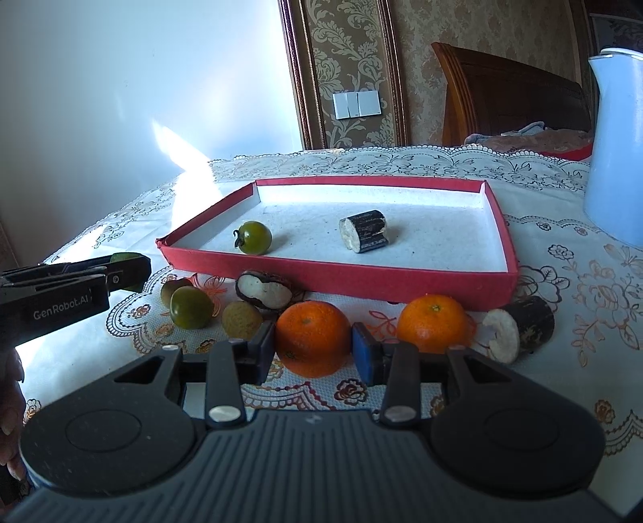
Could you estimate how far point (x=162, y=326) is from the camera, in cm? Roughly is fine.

22 cm

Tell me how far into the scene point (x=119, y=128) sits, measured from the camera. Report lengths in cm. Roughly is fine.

77 cm

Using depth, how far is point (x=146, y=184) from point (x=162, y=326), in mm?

843 mm

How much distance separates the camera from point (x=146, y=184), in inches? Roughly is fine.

35 in

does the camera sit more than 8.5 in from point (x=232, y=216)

yes

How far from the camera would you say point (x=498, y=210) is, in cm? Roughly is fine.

23 cm

